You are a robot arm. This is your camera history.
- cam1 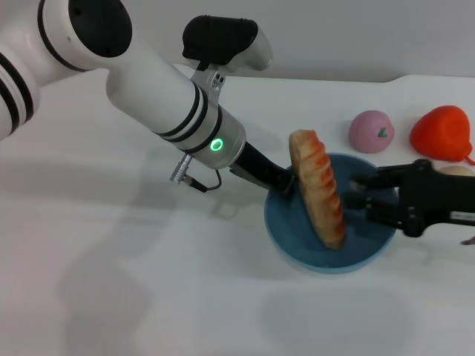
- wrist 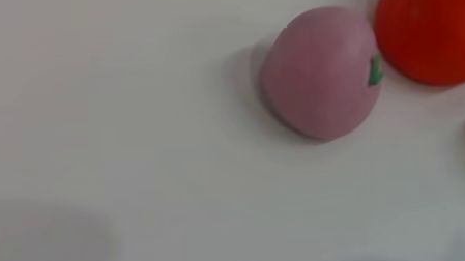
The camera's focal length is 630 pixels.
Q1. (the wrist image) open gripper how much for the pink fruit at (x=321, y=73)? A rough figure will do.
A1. 61 mm

